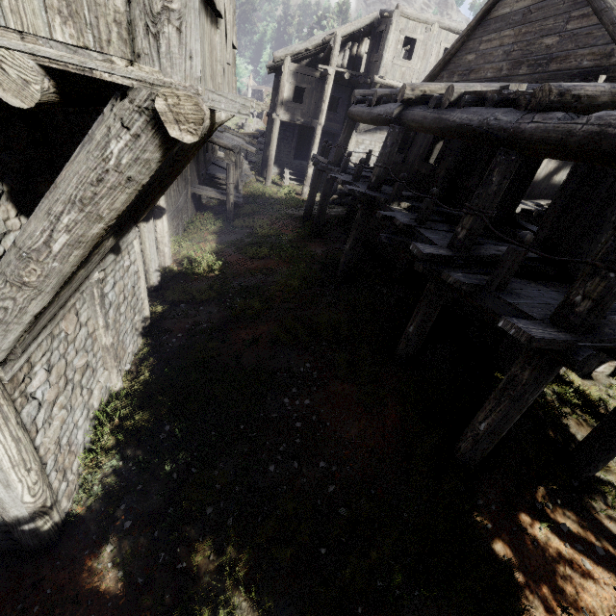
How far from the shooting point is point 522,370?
4.16 meters

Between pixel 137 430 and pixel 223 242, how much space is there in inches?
381

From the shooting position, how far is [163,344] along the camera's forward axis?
26.5 ft

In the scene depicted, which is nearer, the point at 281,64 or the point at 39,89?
the point at 39,89

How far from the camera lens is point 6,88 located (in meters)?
1.91

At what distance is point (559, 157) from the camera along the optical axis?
426 centimetres

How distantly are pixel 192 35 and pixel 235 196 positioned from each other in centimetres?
1567

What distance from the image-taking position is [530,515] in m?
4.89

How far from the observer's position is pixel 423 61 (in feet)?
54.6

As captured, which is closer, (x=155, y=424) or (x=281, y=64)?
(x=155, y=424)

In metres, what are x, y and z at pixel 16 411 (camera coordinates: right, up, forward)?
(-3.44, -1.22, 3.64)

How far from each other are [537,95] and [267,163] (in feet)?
73.2

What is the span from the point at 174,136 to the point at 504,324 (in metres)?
3.97

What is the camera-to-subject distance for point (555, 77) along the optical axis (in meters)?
6.72

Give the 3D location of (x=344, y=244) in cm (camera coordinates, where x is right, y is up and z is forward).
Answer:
(160, 280, 1366)

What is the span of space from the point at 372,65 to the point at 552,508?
69.9 ft

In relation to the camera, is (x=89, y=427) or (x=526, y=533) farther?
(x=89, y=427)

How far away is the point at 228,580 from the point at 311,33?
2673 inches

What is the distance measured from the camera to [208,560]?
4.32m

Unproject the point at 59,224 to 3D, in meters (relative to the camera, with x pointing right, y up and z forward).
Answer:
(-1.92, 0.64, 2.38)

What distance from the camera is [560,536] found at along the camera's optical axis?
4809 mm

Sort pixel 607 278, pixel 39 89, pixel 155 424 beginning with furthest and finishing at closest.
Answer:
pixel 155 424 → pixel 607 278 → pixel 39 89

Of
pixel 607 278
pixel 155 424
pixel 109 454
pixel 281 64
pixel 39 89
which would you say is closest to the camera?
pixel 39 89
